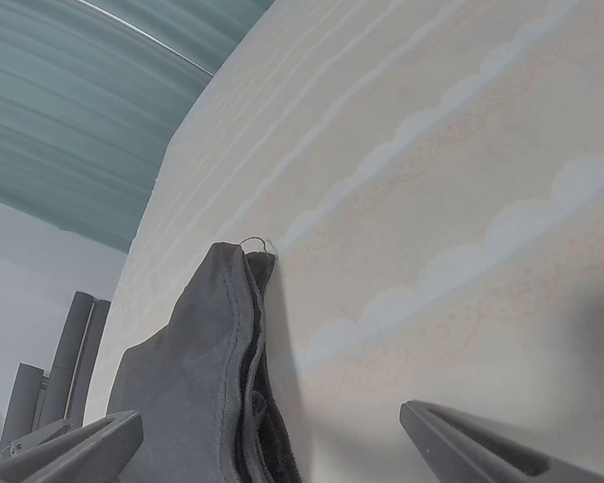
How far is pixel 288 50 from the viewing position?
0.376 m

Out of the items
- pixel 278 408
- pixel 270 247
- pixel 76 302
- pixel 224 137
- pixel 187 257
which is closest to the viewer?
pixel 278 408

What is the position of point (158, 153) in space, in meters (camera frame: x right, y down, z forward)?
(-0.872, -0.563, 1.608)

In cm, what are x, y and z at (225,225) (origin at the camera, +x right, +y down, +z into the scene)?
(-7.0, -1.6, 25.9)

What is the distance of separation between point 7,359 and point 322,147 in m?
2.367

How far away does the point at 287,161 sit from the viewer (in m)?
0.223

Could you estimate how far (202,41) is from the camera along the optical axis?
1.219 m

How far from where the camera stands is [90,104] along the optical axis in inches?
50.46

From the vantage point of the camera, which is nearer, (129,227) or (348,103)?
(348,103)

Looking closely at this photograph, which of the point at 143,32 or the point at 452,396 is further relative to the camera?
the point at 143,32

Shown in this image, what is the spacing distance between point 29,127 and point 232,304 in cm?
207.4

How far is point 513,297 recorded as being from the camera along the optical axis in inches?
3.06

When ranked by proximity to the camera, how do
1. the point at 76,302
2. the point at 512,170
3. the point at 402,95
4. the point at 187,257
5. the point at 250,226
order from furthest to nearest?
the point at 76,302, the point at 187,257, the point at 250,226, the point at 402,95, the point at 512,170

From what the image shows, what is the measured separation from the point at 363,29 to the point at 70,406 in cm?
219.4

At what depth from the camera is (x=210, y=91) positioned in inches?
35.41

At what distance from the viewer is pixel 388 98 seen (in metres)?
0.164

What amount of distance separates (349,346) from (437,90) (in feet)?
0.441

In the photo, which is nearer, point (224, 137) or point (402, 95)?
point (402, 95)

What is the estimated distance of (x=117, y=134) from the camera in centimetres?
145.4

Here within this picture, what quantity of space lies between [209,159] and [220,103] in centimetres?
25.6

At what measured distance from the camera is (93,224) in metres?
1.877

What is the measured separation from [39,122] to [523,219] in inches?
83.55

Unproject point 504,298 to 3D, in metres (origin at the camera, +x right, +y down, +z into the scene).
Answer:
(0.064, 0.016, 0.080)
